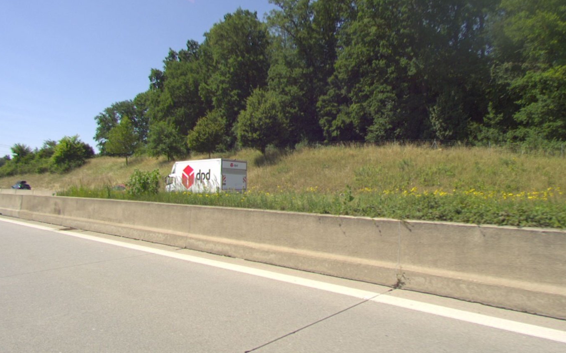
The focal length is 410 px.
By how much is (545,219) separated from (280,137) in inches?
1839

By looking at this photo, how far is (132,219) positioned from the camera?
10759mm

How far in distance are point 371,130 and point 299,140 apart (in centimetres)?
1321

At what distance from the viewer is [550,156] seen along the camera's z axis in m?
30.1

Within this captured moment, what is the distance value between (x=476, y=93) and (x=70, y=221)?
1916 inches

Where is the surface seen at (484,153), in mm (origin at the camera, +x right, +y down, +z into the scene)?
(16821, -1883, 34018)

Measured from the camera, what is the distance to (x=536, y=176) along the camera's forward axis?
27385mm

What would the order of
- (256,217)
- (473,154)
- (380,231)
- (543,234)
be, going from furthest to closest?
(473,154) > (256,217) > (380,231) > (543,234)

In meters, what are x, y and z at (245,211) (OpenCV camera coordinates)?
(-0.70, 0.64, 7.82)

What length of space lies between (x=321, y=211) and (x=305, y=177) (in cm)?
3440

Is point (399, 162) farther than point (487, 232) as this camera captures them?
Yes

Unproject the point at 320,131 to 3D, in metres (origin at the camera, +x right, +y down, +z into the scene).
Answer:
(5.90, -6.80, 64.49)

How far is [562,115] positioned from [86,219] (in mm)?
45690

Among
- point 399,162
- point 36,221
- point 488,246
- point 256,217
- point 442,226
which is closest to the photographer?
point 488,246

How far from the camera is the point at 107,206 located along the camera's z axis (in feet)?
38.7

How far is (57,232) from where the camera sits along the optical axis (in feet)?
39.8

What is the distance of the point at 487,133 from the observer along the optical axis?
4325 cm

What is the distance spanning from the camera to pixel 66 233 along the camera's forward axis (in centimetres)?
1184

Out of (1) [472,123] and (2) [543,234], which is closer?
(2) [543,234]

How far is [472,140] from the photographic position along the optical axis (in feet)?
144

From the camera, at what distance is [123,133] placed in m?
77.7

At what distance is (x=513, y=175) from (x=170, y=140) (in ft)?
170

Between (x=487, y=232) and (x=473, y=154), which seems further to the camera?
(x=473, y=154)
